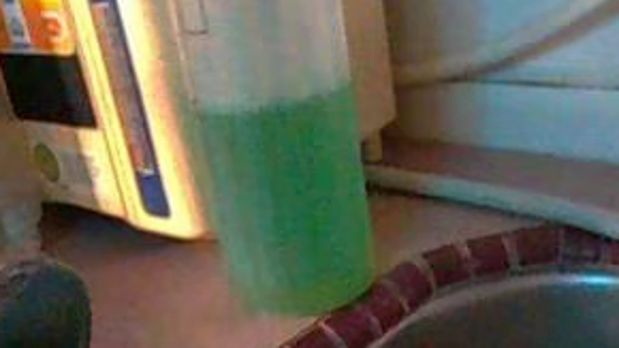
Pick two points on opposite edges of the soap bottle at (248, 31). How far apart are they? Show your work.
Real span: about 5.6 cm
Edges: (179, 42), (339, 18)
Span in pixels = sqrt((339 - 179)^2 + (42 - 18)^2) = 162 px
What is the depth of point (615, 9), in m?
0.389
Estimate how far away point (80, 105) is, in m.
0.369
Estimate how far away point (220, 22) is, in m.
0.285
